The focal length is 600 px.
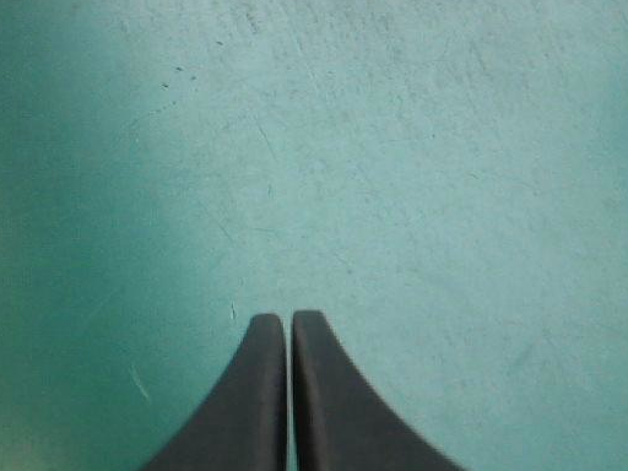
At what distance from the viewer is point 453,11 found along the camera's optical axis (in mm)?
371

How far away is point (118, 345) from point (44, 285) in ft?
0.161

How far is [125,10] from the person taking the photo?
354mm

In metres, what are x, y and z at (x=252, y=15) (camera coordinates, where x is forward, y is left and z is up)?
(0.359, 0.037, 0.133)

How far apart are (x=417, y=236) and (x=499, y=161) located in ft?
0.216

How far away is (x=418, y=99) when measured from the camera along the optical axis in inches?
13.74

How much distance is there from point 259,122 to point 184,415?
0.159 m

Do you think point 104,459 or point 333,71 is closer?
point 104,459

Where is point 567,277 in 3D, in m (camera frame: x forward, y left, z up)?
(0.321, -0.129, -0.021)

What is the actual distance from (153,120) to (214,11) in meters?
0.081

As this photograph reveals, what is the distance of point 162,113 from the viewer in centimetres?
33.4

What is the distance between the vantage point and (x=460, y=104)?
350 mm

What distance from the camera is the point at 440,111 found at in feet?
1.142

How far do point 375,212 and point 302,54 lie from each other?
0.107 meters

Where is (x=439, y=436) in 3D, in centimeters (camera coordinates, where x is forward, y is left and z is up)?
(29.2, -5.8, -9.2)

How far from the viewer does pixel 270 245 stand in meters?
0.314

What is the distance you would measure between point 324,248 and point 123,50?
0.166 meters

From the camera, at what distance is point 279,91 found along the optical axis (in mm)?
344

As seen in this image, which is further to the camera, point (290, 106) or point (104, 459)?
point (290, 106)

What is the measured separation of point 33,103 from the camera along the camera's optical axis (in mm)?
330

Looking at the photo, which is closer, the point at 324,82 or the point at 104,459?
the point at 104,459
